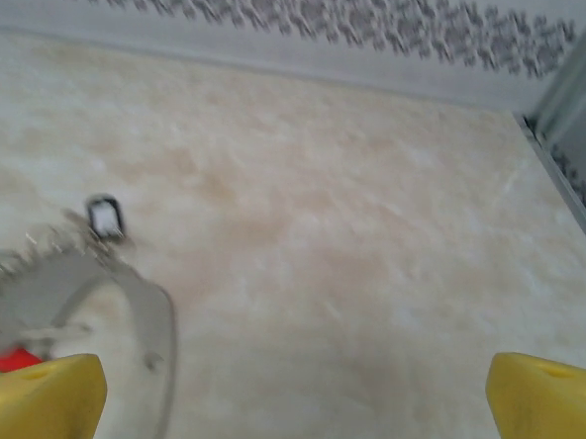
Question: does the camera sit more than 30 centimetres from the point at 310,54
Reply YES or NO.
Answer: YES

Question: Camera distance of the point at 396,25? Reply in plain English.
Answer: Estimated at 47.6 centimetres.

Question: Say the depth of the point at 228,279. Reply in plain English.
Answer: It's about 26.9 centimetres away.

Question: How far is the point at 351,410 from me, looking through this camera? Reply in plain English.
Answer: 21.8 centimetres, roughly.

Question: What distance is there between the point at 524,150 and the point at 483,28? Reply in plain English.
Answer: Close to 16.0 centimetres.

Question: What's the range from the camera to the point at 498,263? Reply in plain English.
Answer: 31.4 centimetres from the camera.

